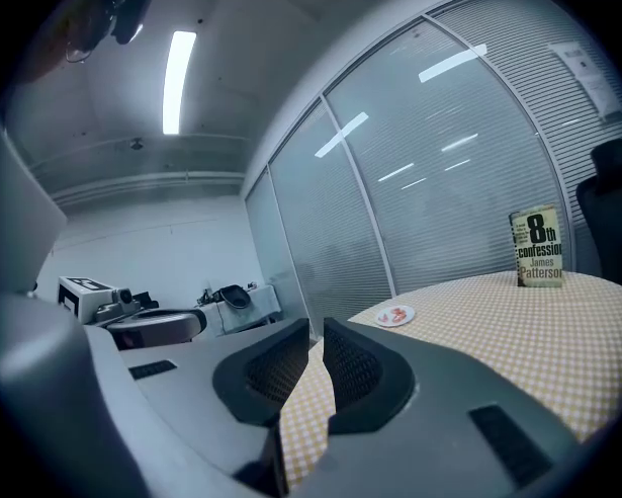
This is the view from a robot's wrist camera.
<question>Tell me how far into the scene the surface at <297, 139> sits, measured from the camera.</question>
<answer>roughly 131.1 cm</answer>
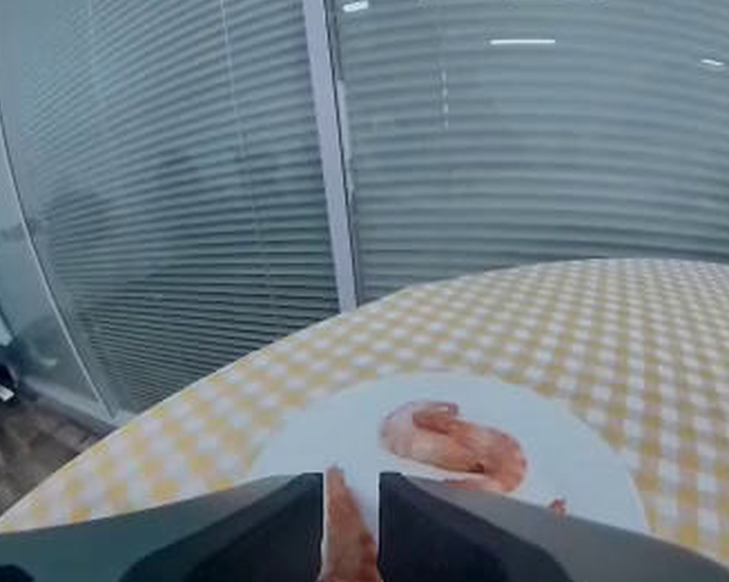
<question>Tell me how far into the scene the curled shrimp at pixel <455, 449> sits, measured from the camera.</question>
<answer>roughly 13.5 cm</answer>
